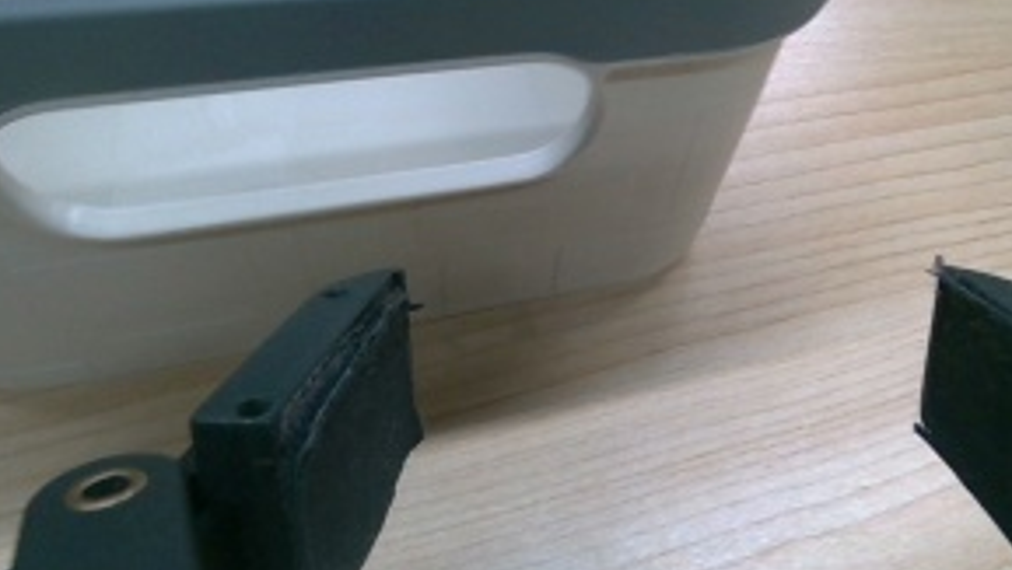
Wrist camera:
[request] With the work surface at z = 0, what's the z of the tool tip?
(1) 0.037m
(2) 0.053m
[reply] (2)
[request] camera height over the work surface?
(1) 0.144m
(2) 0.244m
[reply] (1)
